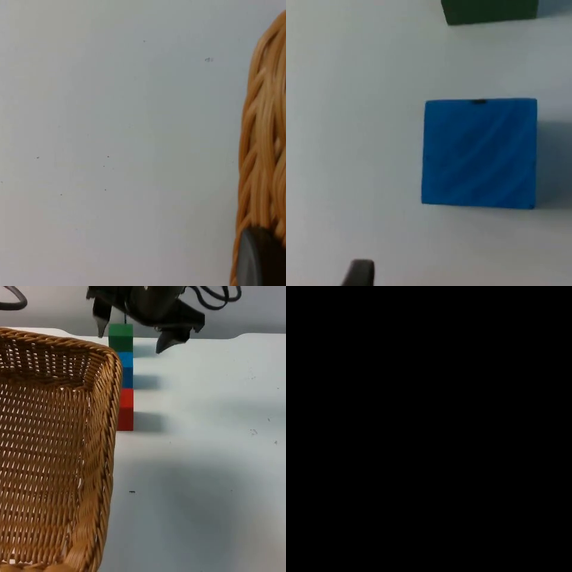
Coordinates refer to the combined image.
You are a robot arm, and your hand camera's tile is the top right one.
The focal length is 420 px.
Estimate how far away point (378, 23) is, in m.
0.271
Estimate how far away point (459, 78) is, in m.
0.251
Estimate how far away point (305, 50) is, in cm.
28.4
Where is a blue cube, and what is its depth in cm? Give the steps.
Position in the image: (479, 153)
Edges: (423, 150), (536, 154)
Size in pixels = √((536 − 423)² + (154 − 150)²) = 113 px
Actual size ≈ 4.8 cm
Distance = focal length × actual size / size in pixels = 420 × 4.8 / 113 = 17.8 cm
